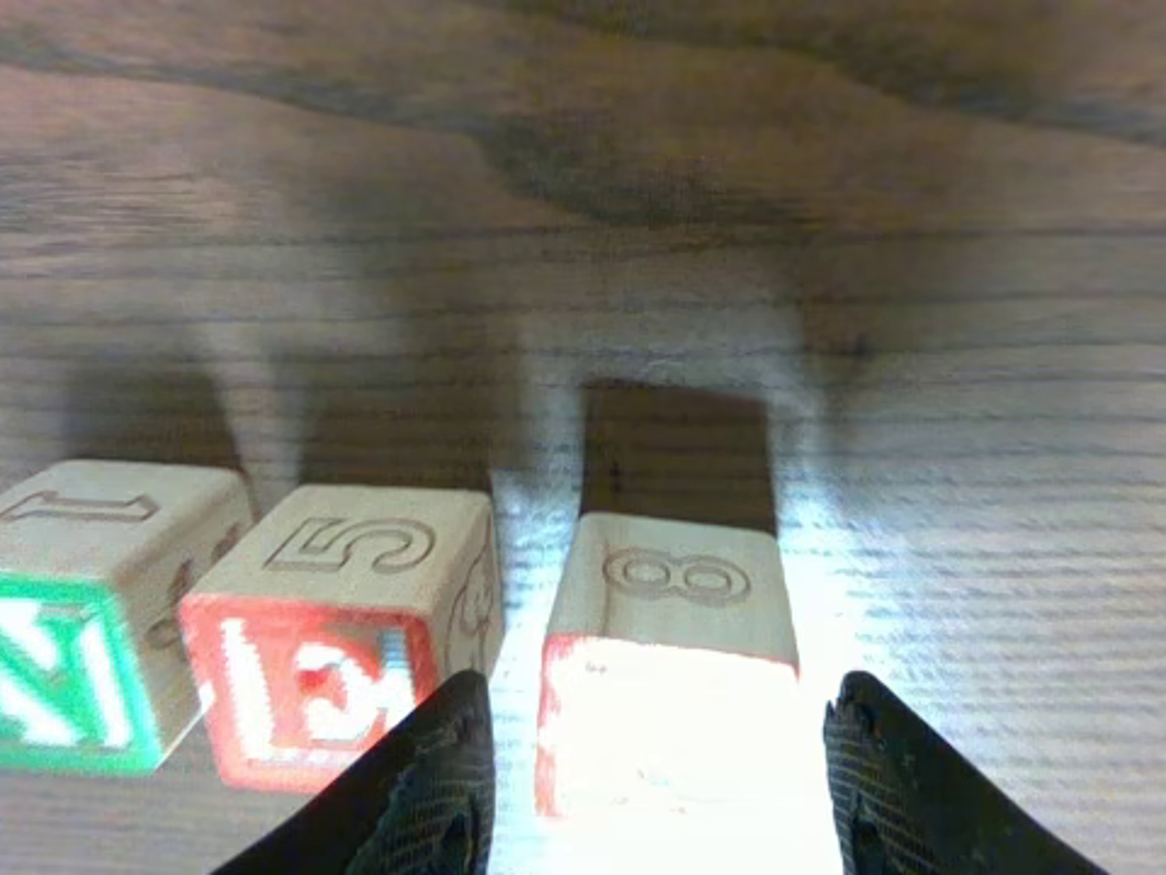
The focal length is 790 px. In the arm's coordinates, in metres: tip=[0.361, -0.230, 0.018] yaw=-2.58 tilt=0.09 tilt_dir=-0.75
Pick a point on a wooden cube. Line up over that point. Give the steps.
Wooden cube: pixel (674, 718)
Spot straight below the gripper: (646, 718)
Error right in the image ≈ 0.003 m
Error up in the image ≈ 0.001 m
Image right, in the arm's axes = (cos(yaw), sin(yaw)) = (cos(-2.58), sin(-2.58)) = (-0.846, -0.533)
Image up, in the arm's axes = (-sin(yaw), cos(yaw)) = (0.533, -0.846)
Move = error right * image right + error up * image up = 0.003 * (-0.846, -0.533) + 0.001 * (0.533, -0.846) = (-0.002, -0.002) m
Goal = tip + move = (0.361, -0.230) + (-0.002, -0.002) = (0.359, -0.232) m
Distance to move = sqrt((-0.002)^2 + (-0.002)^2) = 0.003 m
Lined up to begin with (within 0.02 m)? 0.003 < 0.02, so yes
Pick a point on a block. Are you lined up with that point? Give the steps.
Block: pixel (30, 594)
Spot straight below the gripper: (646, 718)
Error right in the image ≈ -0.073 m
Error up in the image ≈ 0.016 m
Image right, in the arm's axes = (cos(yaw), sin(yaw)) = (cos(-2.58), sin(-2.58)) = (-0.846, -0.533)
Image up, in the arm's axes = (-sin(yaw), cos(yaw)) = (0.533, -0.846)
Move = error right * image right + error up * image up = -0.073 * (-0.846, -0.533) + 0.016 * (0.533, -0.846) = (0.070, 0.025) m
Goal = tip + move = (0.361, -0.230) + (0.070, 0.025) = (0.431, -0.205) m
Distance to move = sqrt(0.070^2 + 0.025^2) = 0.074 m
Lined up (within 0.02 m)? 0.074 >= 0.02, so no
